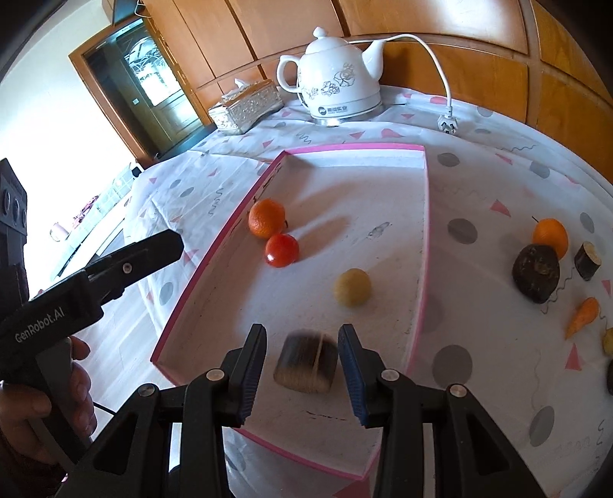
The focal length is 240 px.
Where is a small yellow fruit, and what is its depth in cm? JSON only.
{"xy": [353, 287], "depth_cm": 15.5}
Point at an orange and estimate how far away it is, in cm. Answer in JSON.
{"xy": [267, 218], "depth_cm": 21.4}
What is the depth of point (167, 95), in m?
2.70
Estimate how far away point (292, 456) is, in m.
0.10
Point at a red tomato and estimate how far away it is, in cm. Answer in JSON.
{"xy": [282, 250], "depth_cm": 19.5}
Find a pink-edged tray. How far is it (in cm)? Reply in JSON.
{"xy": [424, 245], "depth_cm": 15.9}
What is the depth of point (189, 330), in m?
0.20
